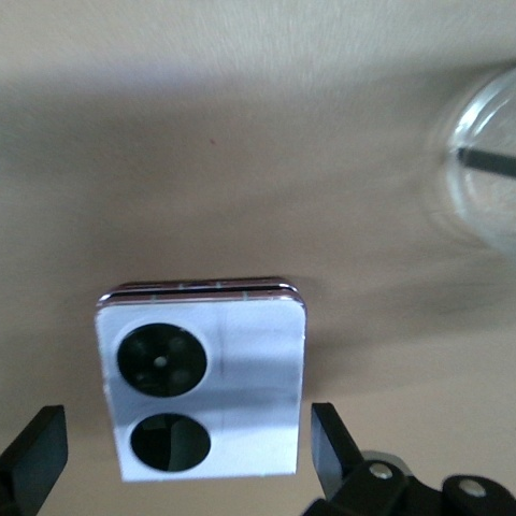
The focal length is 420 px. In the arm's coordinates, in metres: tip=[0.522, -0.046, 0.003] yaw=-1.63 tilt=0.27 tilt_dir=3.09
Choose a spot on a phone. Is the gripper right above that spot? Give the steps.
Phone: at (201, 380)
Going straight down, the gripper lands at: (189, 411)
Error right in the image ≈ 0.006 m
Error up in the image ≈ 0.019 m
Image right, in the arm's axes = (cos(yaw), sin(yaw)) = (cos(-1.63), sin(-1.63)) = (-0.059, -0.998)
Image up, in the arm's axes = (-sin(yaw), cos(yaw)) = (0.998, -0.059)
Move = error right · image right + error up · image up = 0.006 · (-0.059, -0.998) + 0.019 · (0.998, -0.059) = (0.019, -0.007) m
New position = tip + move = (0.522, -0.046) + (0.019, -0.007) = (0.541, -0.053) m
Distance to move = √(0.019² + (-0.007)²) = 0.02025 m
Lined up (within 0.02 m)? 0.02025 ≥ 0.02, so no
